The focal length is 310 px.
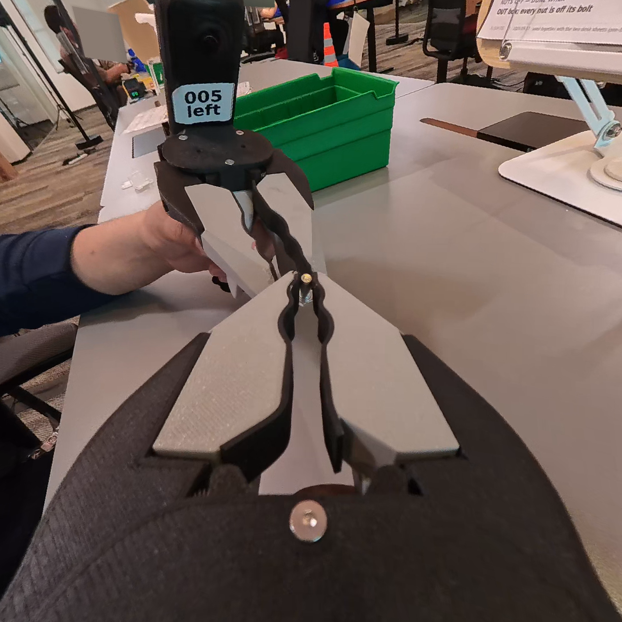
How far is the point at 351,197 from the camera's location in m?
0.417

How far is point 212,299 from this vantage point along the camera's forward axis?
326 millimetres

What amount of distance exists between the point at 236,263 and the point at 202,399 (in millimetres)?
101

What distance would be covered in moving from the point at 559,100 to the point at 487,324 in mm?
505

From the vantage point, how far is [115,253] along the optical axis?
307 millimetres

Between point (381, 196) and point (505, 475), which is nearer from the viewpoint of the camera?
point (505, 475)

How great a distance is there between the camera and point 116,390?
26.7 cm

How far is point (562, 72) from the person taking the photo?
26.5 cm

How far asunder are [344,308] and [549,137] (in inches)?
19.61

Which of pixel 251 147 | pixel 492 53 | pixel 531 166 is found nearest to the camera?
pixel 251 147

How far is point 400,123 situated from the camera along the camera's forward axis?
0.567m

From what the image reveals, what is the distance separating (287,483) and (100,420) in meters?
0.165

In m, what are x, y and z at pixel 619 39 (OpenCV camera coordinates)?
(0.219, -0.194, 0.223)

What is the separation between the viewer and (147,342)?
30.1 cm

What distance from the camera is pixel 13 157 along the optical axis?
4.273 meters

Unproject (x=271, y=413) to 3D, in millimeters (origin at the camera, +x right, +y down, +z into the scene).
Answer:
(-9, 23, 71)

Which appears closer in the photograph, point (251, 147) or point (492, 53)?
point (251, 147)

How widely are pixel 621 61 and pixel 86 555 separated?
36.5 cm

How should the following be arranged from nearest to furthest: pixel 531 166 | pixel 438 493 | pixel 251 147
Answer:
pixel 438 493 → pixel 251 147 → pixel 531 166

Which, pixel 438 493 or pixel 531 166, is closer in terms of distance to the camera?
pixel 438 493

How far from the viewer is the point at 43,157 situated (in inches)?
174.62

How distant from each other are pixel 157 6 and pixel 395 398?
0.707 ft

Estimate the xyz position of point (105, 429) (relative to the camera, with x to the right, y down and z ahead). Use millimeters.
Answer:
(-44, 25, 68)
